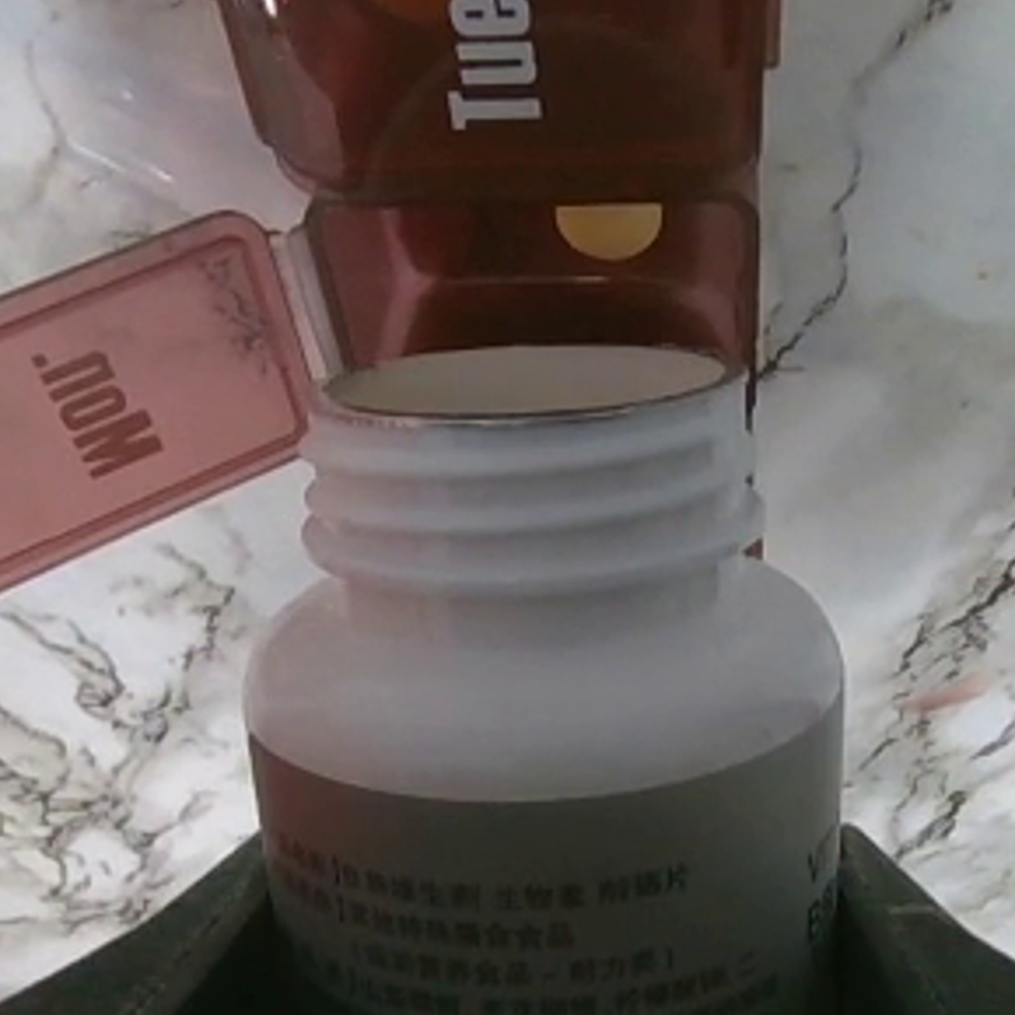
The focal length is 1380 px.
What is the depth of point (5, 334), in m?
0.110
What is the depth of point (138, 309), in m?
0.113
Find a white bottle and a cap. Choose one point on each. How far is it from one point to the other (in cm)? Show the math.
White bottle: at (544, 722), depth ≈ 9.5 cm
Cap: at (22, 432), depth ≈ 11.4 cm
Gap across the image ≈ 5.1 cm
Depth gap = 11.4 − 9.5 = 1.9 cm
Total distance = √(gap across the image² + depth gap²) = √(5.1² + 1.9²) = 5.4 cm
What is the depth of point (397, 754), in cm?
9.6
